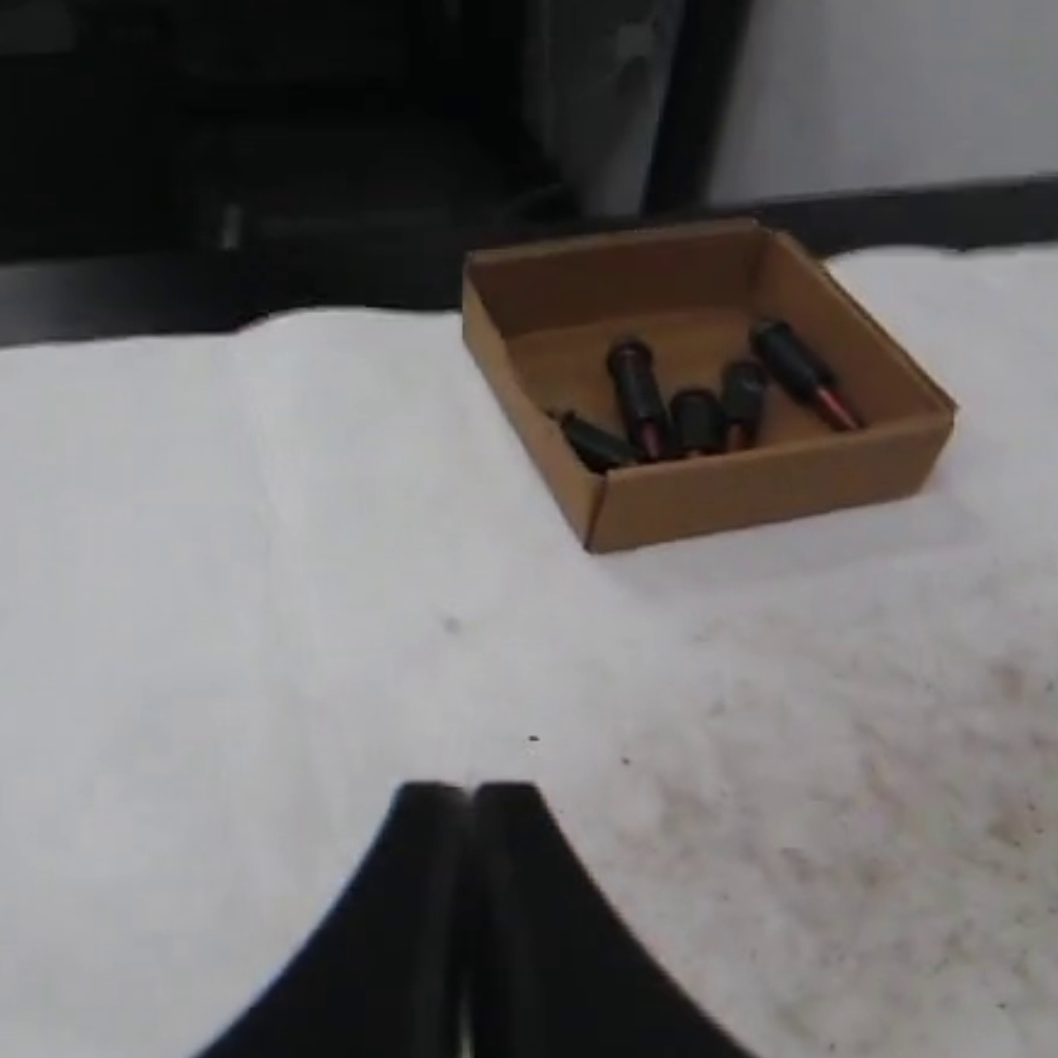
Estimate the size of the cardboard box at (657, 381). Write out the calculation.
Real size: about 16.8 cm
Edge pixels: (505, 409), (889, 339)
Size in pixels = sqrt((889 - 505)^2 + (409 - 339)^2) = 390 px
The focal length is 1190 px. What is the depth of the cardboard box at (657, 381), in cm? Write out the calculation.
Depth = focal length * real size / size in pixels = 1190 * 16.8 / 390 = 51.3 cm
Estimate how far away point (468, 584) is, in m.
0.44
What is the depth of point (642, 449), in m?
0.49
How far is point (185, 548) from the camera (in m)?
0.44
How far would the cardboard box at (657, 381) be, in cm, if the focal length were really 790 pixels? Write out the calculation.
Depth = focal length * real size / size in pixels = 790 * 16.8 / 390 = 34.0 cm
